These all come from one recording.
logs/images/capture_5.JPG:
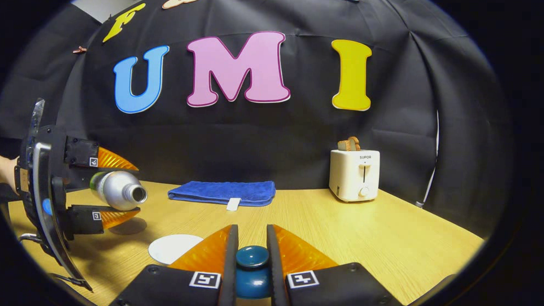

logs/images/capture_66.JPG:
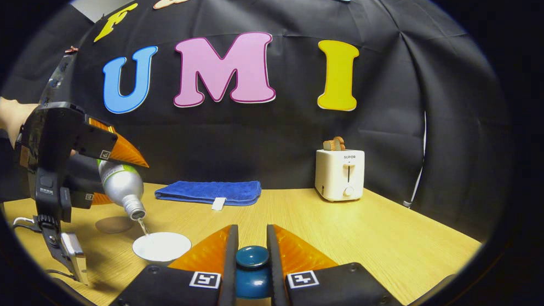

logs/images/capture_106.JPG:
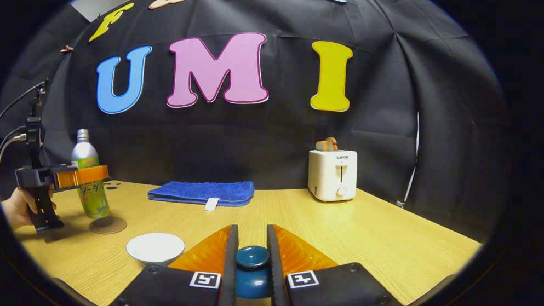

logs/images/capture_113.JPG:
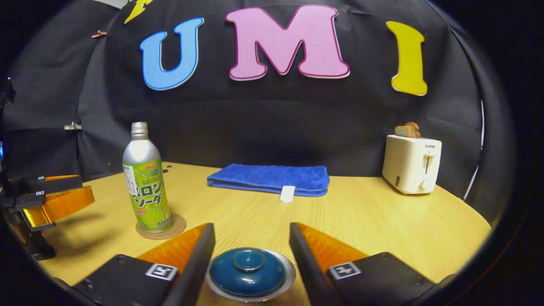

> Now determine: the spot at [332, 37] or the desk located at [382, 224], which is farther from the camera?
Of the spot at [332, 37] and the desk located at [382, 224], the camera is farther from the spot at [332, 37].
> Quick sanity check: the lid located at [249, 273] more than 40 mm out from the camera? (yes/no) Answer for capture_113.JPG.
Yes.
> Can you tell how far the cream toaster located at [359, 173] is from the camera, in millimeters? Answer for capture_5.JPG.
From where the picture was taken, the cream toaster located at [359, 173] is about 435 mm away.
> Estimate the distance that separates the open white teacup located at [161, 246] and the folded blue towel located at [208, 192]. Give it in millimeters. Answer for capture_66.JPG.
The folded blue towel located at [208, 192] lies at a distance from the open white teacup located at [161, 246] of about 387 mm.
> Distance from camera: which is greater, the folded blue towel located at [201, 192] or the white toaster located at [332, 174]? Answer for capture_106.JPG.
Of the folded blue towel located at [201, 192] and the white toaster located at [332, 174], the camera is farther from the folded blue towel.
